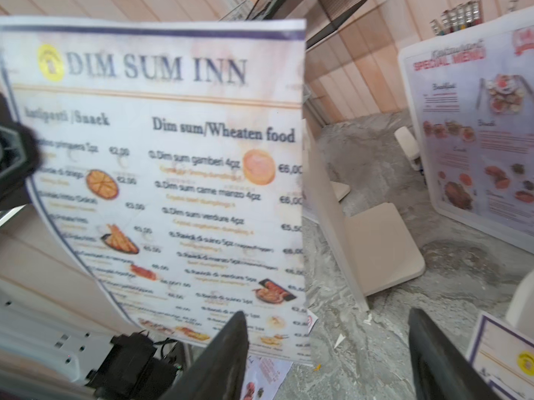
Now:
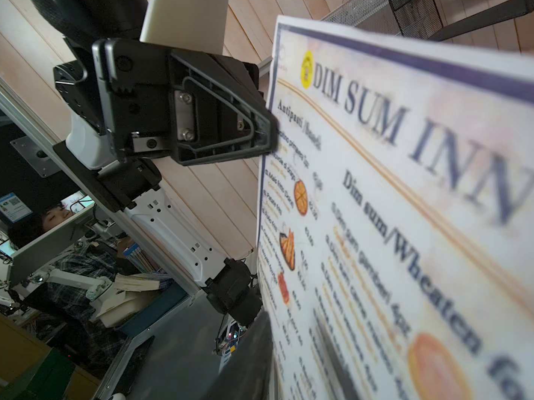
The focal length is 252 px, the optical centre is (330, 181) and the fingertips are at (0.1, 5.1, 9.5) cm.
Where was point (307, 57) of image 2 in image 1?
[45, 51]
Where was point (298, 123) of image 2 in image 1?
[61, 119]
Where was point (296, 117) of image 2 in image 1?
[54, 114]
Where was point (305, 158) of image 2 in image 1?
[88, 145]
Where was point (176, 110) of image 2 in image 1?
out of view
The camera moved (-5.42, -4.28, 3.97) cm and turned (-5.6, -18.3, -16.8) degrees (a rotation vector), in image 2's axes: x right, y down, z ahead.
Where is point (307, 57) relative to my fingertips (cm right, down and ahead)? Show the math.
In image 1: (45, 51)
Lens distortion: small
With the camera's turn undone = (45, 51) rotated by (5.6, 18.3, 16.8) degrees = (212, -3)
Parallax in x = 212 - 307 = -95 px
Pixels from centre = 212 - 330 = -118 px
Depth = (focal length * move right - pixels from centre * move ahead) / parallax = (252 * (-5.42) - (-118) * 3.97) / (-95) = (-1365.84 - (-468.46)) / (-95) = -897.38 / (-95) = 9.4 cm
Right of the camera ≈ -0.9 cm
Down from the camera ≈ -4.4 cm
From the fingertips = (right, down, depth) - fingertips = (-0.9, -4.4, 9.4) - (0.1, 5.1, 9.5) = (-1.0, -9.5, -0.1) cm
Would closing now pinch that exact spot? no
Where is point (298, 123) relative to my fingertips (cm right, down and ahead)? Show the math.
In image 1: (61, 119)
Lens distortion: small
With the camera's turn undone = (61, 119) rotated by (5.6, 18.3, 16.8) degrees = (211, 57)
Parallax in x = 211 - 298 = -87 px
Pixels from centre = 211 - 330 = -119 px
Depth = (focal length * move right - pixels from centre * move ahead) / parallax = (252 * (-5.42) - (-119) * 3.97) / (-87) = (-1365.84 - (-472.43)) / (-87) = -893.41 / (-87) = 10.3 cm
Right of the camera ≈ -1.3 cm
Down from the camera ≈ -2.2 cm
From the fingertips = (right, down, depth) - fingertips = (-1.3, -2.2, 10.3) - (0.1, 5.1, 9.5) = (-1.4, -7.3, 0.8) cm
Would closing now pinch that exact spot? no
